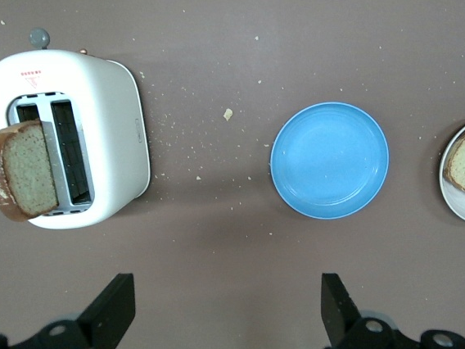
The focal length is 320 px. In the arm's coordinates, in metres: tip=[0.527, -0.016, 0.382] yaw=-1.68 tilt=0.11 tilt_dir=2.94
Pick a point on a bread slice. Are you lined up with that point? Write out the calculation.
Bread slice: at (18, 172)
Spot straight below the gripper: (245, 150)
Offset right in the picture: about -0.237 m
Offset up in the picture: about 0.018 m (measured in the arm's xy plane; from this camera angle, the point appears below the landing spot)
Picture right, in the arm's axes = (cos(yaw), sin(yaw)) = (cos(-1.68), sin(-1.68)) = (-0.109, -0.994)
Picture up, in the arm's axes = (-sin(yaw), cos(yaw)) = (0.994, -0.109)
Move = offset right * picture right + offset up * picture up = -0.237 * (-0.109, -0.994) + 0.018 * (0.994, -0.109) = (0.044, 0.234) m
Target = tip + move = (0.527, -0.016) + (0.044, 0.234) = (0.571, 0.218) m
Distance to move = sqrt(0.044^2 + 0.234^2) = 0.238 m
Lined up (within 0.02 m)? 0.238 >= 0.02, so no
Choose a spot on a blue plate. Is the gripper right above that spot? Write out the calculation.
Blue plate: at (329, 160)
Spot straight below the gripper: (245, 150)
Offset right in the picture: about 0.145 m
Offset up in the picture: about -0.021 m
Picture right, in the arm's axes = (cos(yaw), sin(yaw)) = (cos(-1.68), sin(-1.68)) = (-0.109, -0.994)
Picture up, in the arm's axes = (-sin(yaw), cos(yaw)) = (0.994, -0.109)
Move = offset right * picture right + offset up * picture up = 0.145 * (-0.109, -0.994) + (-0.021) * (0.994, -0.109) = (-0.037, -0.142) m
Target = tip + move = (0.527, -0.016) + (-0.037, -0.142) = (0.490, -0.158) m
Distance to move = sqrt((-0.037)^2 + (-0.142)^2) = 0.147 m
Lined up (within 0.02 m)? 0.147 >= 0.02, so no
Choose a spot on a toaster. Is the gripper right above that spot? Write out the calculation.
Toaster: at (83, 97)
Spot straight below the gripper: (245, 150)
Offset right in the picture: about -0.186 m
Offset up in the picture: about 0.096 m
Picture right, in the arm's axes = (cos(yaw), sin(yaw)) = (cos(-1.68), sin(-1.68)) = (-0.109, -0.994)
Picture up, in the arm's axes = (-sin(yaw), cos(yaw)) = (0.994, -0.109)
Move = offset right * picture right + offset up * picture up = -0.186 * (-0.109, -0.994) + 0.096 * (0.994, -0.109) = (0.116, 0.174) m
Target = tip + move = (0.527, -0.016) + (0.116, 0.174) = (0.643, 0.158) m
Distance to move = sqrt(0.116^2 + 0.174^2) = 0.209 m
Lined up (within 0.02 m)? 0.209 >= 0.02, so no
